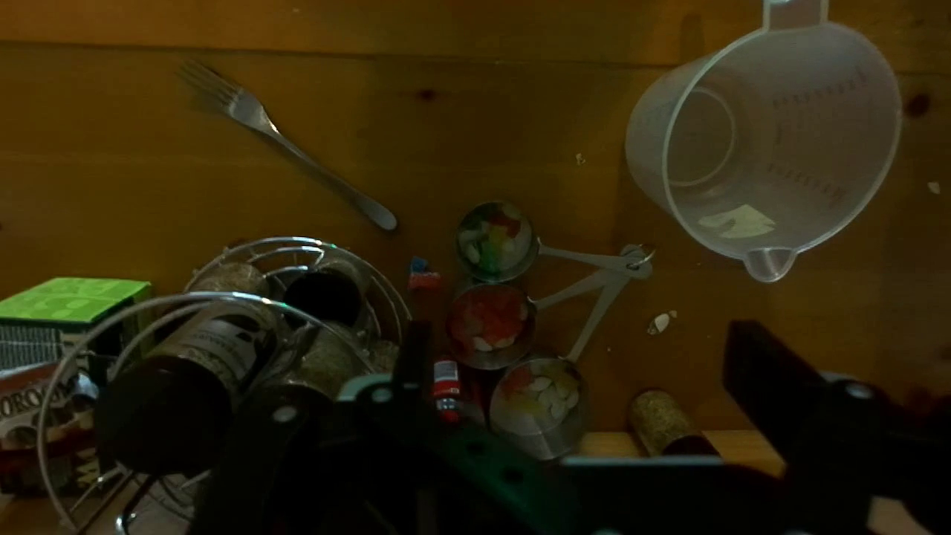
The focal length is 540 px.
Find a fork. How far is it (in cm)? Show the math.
Pixel: (229, 95)
Opposite edges: (183, 63), (396, 219)
Size in the image = sqrt((396 - 183)**2 + (219 - 63)**2) = 264 px
Actual size ~ 18.8 cm
Depth = focal length * actual size / size in the image = 540 * 18.8 / 264 = 38.5 cm
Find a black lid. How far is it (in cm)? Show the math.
Pixel: (163, 407)
Opposite edges: (141, 472), (183, 359)
Size in the image = sqrt((183 - 141)**2 + (472 - 359)**2) = 121 px
Actual size ~ 4.3 cm
Depth = focal length * actual size / size in the image = 540 * 4.3 / 121 = 19.2 cm
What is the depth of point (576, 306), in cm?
43.2
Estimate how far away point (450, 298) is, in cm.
44.1
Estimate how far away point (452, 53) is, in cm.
40.2
